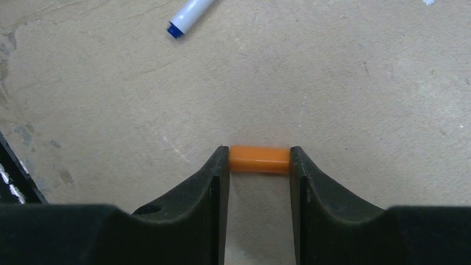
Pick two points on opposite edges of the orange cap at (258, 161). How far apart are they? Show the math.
True span: about 1.2 cm
Endpoints: (258, 171), (259, 147)
Apparent span = sqrt((259 - 258)^2 + (171 - 147)^2) = 24 px
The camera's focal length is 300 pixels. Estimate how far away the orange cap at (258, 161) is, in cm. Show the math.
Depth = focal length * true span / apparent span = 300 * 1.2 / 24 = 15.0 cm
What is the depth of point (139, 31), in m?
0.164
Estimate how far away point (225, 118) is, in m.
0.157
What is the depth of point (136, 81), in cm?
16.4
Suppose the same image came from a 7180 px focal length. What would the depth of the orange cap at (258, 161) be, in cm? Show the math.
Depth = focal length * true span / apparent span = 7180 * 1.2 / 24 = 359.0 cm
